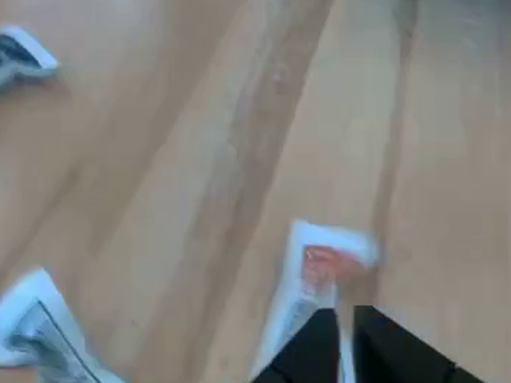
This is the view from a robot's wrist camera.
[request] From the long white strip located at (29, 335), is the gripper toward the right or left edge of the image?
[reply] right
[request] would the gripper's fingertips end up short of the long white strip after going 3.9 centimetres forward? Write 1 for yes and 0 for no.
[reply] 0
